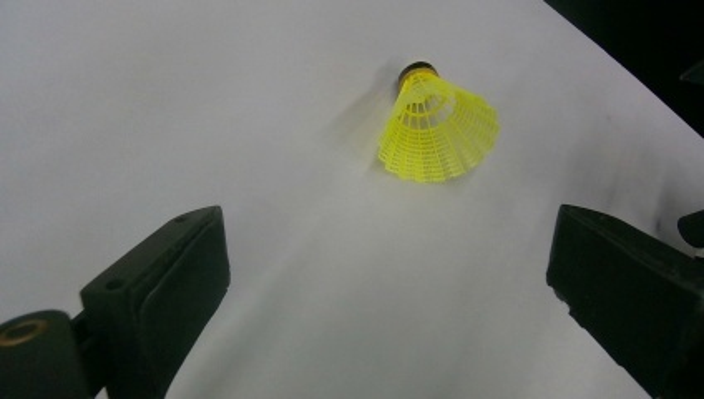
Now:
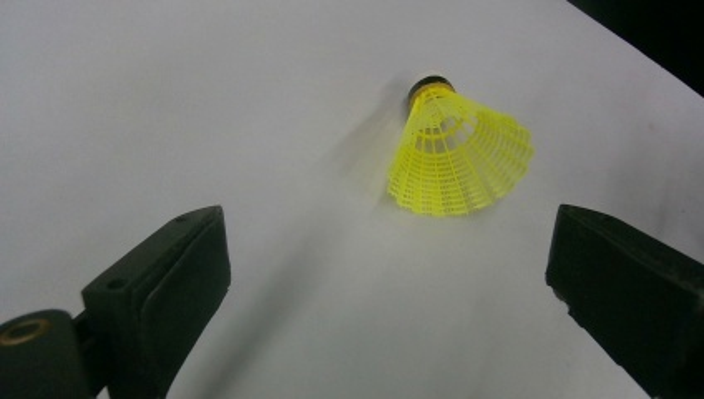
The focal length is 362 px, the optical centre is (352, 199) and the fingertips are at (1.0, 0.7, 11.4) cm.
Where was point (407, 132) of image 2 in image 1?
[396, 109]
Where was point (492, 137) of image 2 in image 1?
[467, 116]
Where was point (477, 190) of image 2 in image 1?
[453, 161]
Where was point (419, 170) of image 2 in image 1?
[405, 142]
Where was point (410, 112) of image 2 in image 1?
[400, 92]
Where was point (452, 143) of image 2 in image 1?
[434, 121]
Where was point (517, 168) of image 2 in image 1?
[486, 142]
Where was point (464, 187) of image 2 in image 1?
[442, 158]
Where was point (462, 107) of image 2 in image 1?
[444, 90]
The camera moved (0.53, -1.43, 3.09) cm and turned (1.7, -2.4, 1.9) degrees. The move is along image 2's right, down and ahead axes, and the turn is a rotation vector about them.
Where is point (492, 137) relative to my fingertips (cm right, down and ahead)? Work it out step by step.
In image 1: (467, 116)
Lens distortion: small
Corrected for the turn = (467, 116) rotated by (-1.7, 2.4, -1.9) degrees = (480, 122)
Shift in y = 122 - 137 = -15 px
Pixels from centre = 122 - 199 = -77 px
Depth = (focal length × move down - pixels from centre × move ahead) / shift = (362 × (-1.43) - (-77) × 3.09) / (-15) = (-517.66 - (-237.93)) / (-15) = -279.73 / (-15) = 18.6 cm
Right of the camera = (x - centre x) × depth / focal length = (492 - 352) × 18.6 / 362 = 7.2 cm
Down from the camera = (y - centre y) × depth / focal length = (137 - 199) × 18.6 / 362 = -3.2 cm
Offset = (right, down, depth) - fingertips = (7.2, -3.2, 18.6) - (1.0, 0.7, 11.4) = (6.2, -3.9, 7.2) cm
Would closing now pinch that exact spot? no
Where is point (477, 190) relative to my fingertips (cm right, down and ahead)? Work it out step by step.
In image 1: (453, 161)
Lens distortion: small
Corrected for the turn = (453, 161) rotated by (-1.7, 2.4, -1.9) degrees = (468, 168)
Shift in y = 168 - 190 = -22 px
Pixels from centre = 168 - 199 = -31 px
Depth = (focal length × move down - pixels from centre × move ahead) / shift = (362 × (-1.43) - (-31) × 3.09) / (-22) = (-517.66 - (-95.79)) / (-22) = -421.87 / (-22) = 19.2 cm
Right of the camera = (x - centre x) × depth / focal length = (477 - 352) × 19.2 / 362 = 6.6 cm
Down from the camera = (y - centre y) × depth / focal length = (190 - 199) × 19.2 / 362 = -0.5 cm
Offset = (right, down, depth) - fingertips = (6.6, -0.5, 19.2) - (1.0, 0.7, 11.4) = (5.6, -1.2, 7.8) cm
Would closing now pinch that exact spot? no
